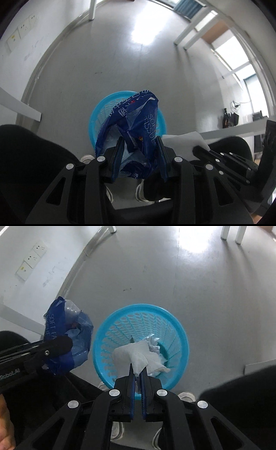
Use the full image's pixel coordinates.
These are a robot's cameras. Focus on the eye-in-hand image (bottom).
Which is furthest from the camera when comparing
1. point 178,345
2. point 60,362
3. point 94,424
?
point 178,345

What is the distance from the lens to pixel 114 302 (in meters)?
0.672

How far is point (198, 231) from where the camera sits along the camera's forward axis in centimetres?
72.9

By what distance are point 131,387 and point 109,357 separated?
13.15 inches

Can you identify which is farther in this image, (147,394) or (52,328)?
(52,328)

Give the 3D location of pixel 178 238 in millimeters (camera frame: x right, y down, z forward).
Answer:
(299, -739, 736)

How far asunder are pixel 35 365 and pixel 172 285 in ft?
2.235

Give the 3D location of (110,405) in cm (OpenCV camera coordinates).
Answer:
(-1.6, 4.1, 7.1)

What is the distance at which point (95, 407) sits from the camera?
0.214 ft

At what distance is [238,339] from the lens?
0.492 m

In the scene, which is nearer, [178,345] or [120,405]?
[120,405]

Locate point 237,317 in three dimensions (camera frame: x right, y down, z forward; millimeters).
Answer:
(498, -100, 517)

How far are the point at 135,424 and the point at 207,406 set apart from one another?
54.2 centimetres

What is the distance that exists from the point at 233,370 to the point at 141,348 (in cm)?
54.7

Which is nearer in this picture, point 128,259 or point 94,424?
point 94,424

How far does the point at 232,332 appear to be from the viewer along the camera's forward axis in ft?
1.663

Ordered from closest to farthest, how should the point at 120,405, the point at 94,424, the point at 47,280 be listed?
the point at 94,424
the point at 120,405
the point at 47,280

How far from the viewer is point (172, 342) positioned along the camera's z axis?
1.366 feet

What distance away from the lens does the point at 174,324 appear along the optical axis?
33.9cm

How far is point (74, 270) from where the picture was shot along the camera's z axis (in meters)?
0.775

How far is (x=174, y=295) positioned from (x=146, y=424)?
0.619 metres

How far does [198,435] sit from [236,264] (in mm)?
990

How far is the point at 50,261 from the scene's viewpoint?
1.815 ft
